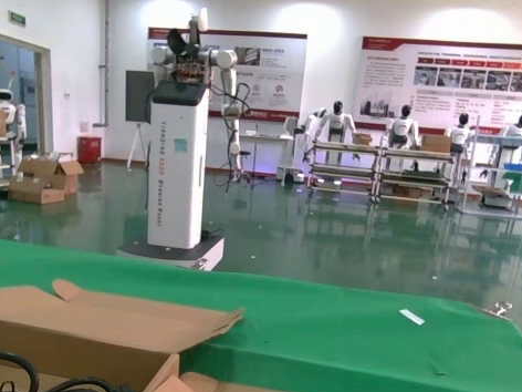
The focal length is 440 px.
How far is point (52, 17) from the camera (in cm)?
578.1
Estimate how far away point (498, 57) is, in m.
5.908
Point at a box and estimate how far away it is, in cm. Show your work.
Pixel: (431, 143)
Edge pixels: (422, 142), (451, 145)
Apparent size = √((451 − 422)² + (145 − 142)²) = 29 px
True size ≈ 37.0 cm
Distance = focal length × true size ÷ apparent size = 440 × 37.0 ÷ 29 = 561.4 cm
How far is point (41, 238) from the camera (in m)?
3.526
